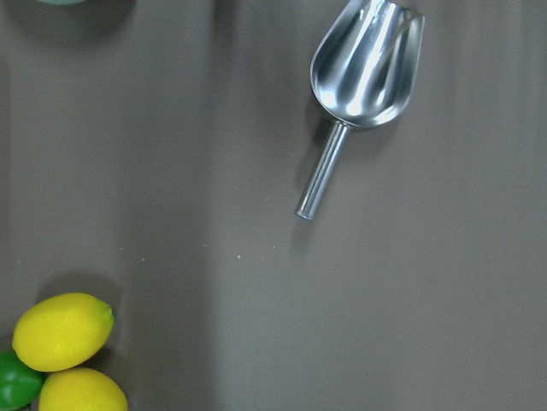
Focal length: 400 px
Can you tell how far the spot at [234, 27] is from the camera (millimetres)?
It's 401 millimetres away.

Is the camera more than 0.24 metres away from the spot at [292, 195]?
Yes

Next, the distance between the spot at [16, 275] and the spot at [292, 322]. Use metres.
Approximately 0.287 metres.

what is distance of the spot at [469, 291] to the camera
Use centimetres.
That's 42.0 centimetres.

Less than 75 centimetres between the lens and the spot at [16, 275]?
Yes

